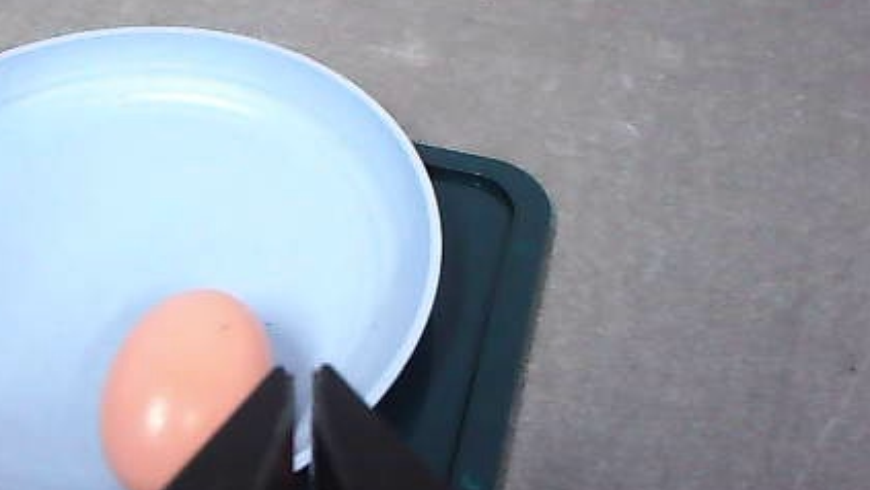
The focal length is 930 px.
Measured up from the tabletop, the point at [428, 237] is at 30 mm.
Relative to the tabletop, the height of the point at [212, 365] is 46 mm.
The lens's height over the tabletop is 249 mm.
